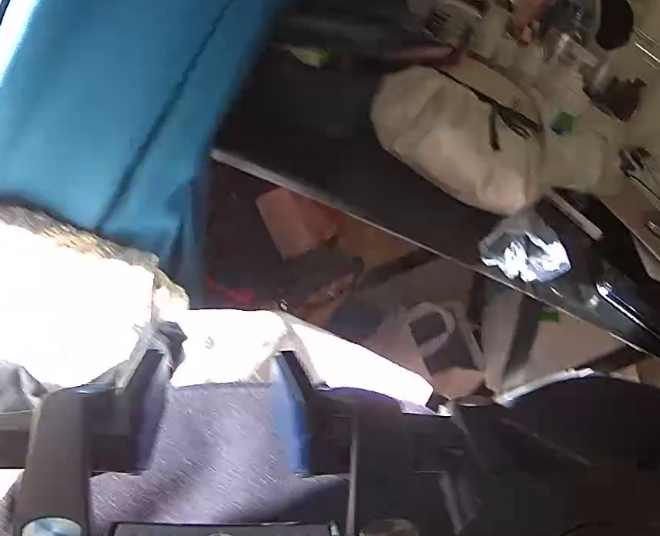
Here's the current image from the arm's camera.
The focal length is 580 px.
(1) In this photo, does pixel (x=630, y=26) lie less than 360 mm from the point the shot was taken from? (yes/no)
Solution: no
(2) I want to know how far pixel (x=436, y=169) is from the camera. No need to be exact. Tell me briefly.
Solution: It's about 592 mm away.
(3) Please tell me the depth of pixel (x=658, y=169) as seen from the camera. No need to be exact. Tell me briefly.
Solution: Close to 1075 mm.
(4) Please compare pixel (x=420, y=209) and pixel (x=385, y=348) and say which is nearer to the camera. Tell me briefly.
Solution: Pixel (x=420, y=209) is in front.
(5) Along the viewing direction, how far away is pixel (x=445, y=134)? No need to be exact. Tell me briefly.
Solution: About 571 mm.
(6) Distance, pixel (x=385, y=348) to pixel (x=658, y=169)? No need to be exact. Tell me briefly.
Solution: Roughly 697 mm in a straight line.
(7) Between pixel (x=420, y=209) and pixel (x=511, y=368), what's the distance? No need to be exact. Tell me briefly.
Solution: About 342 mm apart.
